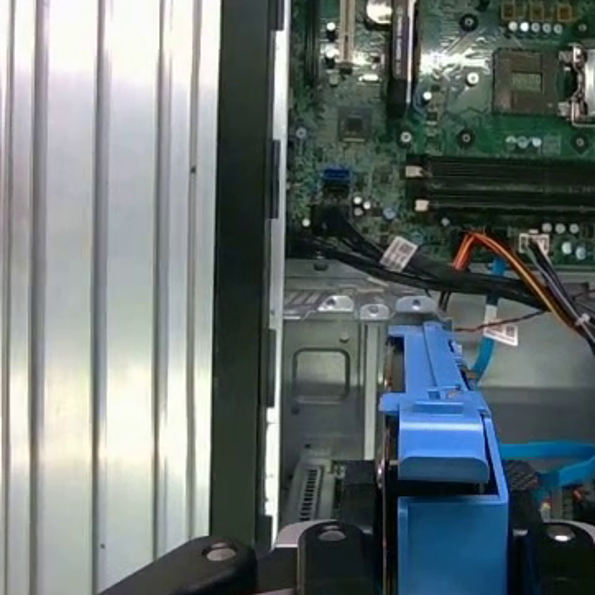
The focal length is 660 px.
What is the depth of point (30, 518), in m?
0.42
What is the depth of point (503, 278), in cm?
37.6
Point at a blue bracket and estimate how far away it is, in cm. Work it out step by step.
Position in the image: (452, 536)
Edges: (398, 479), (501, 472)
Apparent size = sqrt((501 - 398)^2 + (479 - 472)^2) = 103 px
True size: about 2.0 cm
Depth = focal length * true size / apparent size = 660 * 2.0 / 103 = 12.8 cm
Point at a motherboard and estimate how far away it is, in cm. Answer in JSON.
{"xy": [446, 4], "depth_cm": 41.9}
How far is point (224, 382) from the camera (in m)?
0.26
